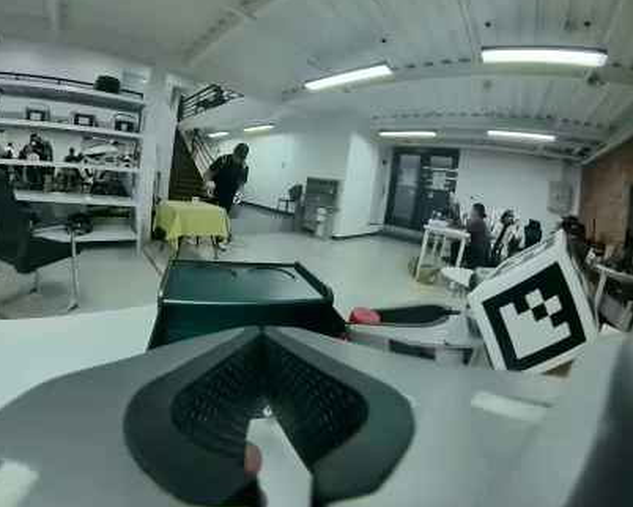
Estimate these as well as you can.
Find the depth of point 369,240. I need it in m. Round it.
5.8 m, roughly.
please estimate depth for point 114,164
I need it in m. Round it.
The depth is 1.9 m.
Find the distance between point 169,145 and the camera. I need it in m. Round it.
About 4.2 m.
